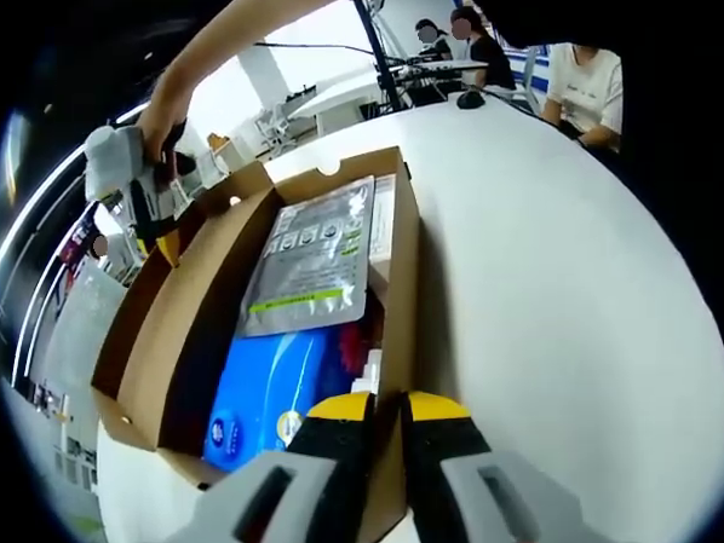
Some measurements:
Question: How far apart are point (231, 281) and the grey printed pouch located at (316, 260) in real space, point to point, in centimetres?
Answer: Approximately 9.1 cm

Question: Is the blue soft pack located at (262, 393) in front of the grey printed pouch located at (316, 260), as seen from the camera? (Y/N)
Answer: Y

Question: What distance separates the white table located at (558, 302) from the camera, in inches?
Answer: Approximately 6.4 in

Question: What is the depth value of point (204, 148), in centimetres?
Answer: Approximately 407.2 cm

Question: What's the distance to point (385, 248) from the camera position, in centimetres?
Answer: Approximately 17.9 cm

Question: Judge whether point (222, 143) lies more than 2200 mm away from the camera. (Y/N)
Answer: Y

